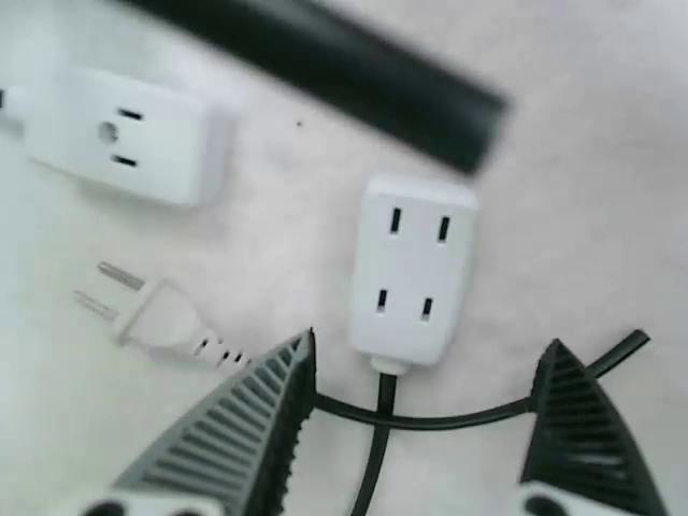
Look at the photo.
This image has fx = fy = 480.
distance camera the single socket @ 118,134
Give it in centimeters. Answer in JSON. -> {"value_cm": 12.8}
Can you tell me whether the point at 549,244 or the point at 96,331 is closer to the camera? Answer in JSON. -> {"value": "point at 549,244"}
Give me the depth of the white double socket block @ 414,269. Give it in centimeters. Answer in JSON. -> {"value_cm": 12.7}
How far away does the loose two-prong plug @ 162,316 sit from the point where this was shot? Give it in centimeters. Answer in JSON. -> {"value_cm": 14.6}
